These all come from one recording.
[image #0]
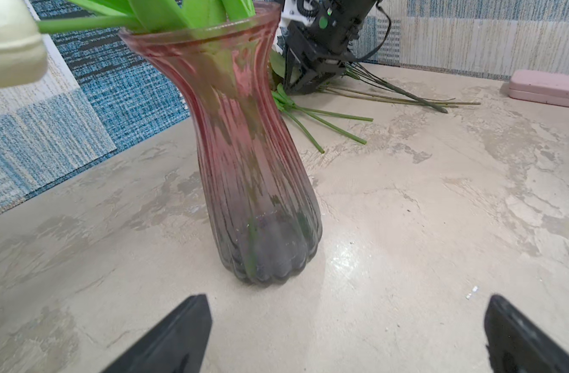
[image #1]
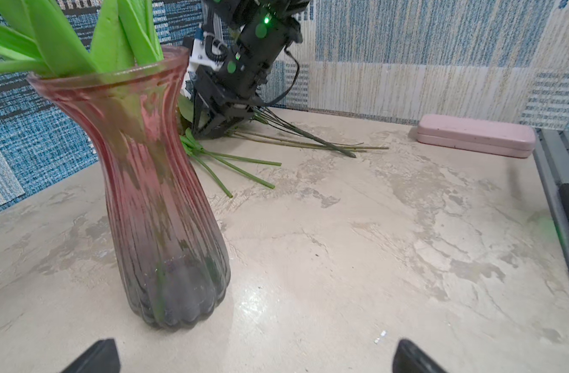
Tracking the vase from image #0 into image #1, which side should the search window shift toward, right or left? Left.
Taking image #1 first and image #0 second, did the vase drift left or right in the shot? Right.
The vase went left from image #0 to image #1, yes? Yes.
